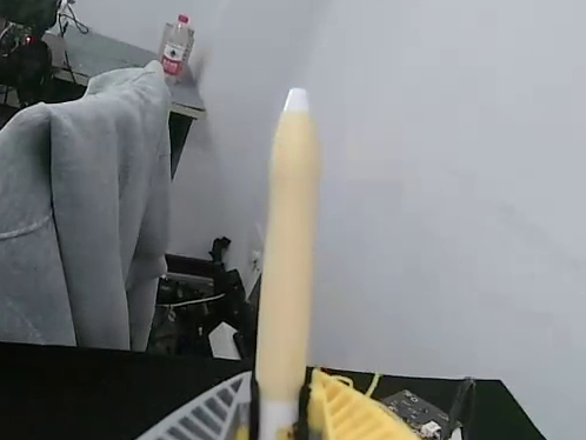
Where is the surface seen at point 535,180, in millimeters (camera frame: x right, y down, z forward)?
(380, -61, 839)

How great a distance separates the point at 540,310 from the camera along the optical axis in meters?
0.805

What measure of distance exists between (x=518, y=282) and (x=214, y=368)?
501 mm

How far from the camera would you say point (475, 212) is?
0.927 metres

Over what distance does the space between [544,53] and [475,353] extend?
49.6cm

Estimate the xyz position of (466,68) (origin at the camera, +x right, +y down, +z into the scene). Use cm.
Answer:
(31.8, -27.6, 98.6)

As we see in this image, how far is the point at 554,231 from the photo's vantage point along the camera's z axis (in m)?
0.801

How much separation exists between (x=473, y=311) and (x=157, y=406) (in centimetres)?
57.1

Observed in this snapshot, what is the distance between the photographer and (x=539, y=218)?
82.5cm

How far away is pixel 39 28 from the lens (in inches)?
41.79

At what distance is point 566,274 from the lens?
778 mm

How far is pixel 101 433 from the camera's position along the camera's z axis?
499 mm

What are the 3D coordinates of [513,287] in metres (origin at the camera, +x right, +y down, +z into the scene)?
(0.350, 0.107, 0.847)

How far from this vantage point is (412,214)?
105.3 centimetres

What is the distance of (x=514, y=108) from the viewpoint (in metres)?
0.887

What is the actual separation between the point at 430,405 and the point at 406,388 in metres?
0.037
